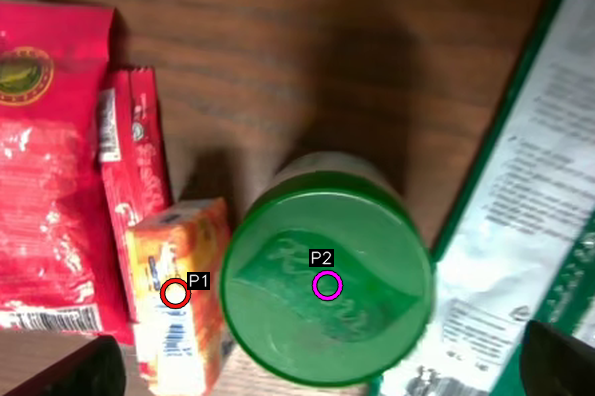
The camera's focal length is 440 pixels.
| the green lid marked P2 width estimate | 65 millimeters |
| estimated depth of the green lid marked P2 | 129 millimeters |
